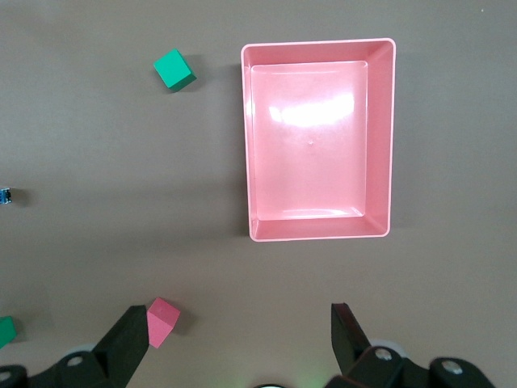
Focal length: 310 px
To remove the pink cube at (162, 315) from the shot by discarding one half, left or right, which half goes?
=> left
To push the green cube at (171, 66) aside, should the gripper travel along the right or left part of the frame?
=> left
